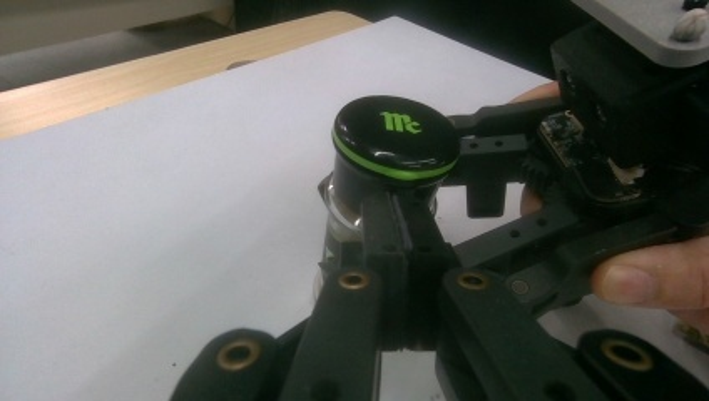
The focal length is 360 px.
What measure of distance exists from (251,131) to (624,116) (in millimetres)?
241

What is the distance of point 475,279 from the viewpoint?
71 mm

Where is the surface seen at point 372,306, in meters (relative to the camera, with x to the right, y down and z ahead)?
(0.003, 0.019, 0.064)

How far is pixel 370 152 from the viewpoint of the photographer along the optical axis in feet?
0.353

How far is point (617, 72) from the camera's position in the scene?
0.317 feet

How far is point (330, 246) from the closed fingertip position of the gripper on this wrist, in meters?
0.039

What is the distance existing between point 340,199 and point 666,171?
10.4 centimetres

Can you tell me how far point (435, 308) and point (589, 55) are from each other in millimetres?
88

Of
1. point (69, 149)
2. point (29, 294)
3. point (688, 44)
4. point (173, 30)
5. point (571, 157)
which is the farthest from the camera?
point (173, 30)

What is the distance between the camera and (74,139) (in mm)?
244

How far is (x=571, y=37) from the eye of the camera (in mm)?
114

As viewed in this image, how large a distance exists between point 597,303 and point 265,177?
220 mm

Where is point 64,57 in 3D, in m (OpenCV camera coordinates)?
(-1.231, -0.608, 1.527)

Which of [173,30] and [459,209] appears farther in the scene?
[173,30]

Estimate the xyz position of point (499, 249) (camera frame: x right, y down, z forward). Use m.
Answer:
(0.047, 0.016, 0.119)

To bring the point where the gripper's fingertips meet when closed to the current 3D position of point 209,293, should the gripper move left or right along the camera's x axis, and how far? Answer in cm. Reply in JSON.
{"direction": "left", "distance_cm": 8.2}

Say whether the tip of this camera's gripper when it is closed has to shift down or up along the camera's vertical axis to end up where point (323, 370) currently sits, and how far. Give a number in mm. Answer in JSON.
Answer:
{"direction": "down", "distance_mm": 17}

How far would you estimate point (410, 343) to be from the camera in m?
0.080

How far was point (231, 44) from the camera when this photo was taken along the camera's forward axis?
42.5 centimetres

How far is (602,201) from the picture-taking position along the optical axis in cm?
11.4

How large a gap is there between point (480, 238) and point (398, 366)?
0.270ft

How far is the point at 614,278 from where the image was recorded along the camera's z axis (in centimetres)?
10.6

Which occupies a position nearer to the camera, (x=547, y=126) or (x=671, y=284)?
(x=671, y=284)

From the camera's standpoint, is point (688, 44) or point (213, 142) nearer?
point (688, 44)

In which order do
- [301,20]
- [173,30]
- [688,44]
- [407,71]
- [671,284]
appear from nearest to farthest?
[688,44]
[671,284]
[407,71]
[301,20]
[173,30]

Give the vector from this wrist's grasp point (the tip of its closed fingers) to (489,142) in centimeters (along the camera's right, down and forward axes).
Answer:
(4.7, -3.2, 3.9)

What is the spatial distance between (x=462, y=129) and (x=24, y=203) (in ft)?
0.787
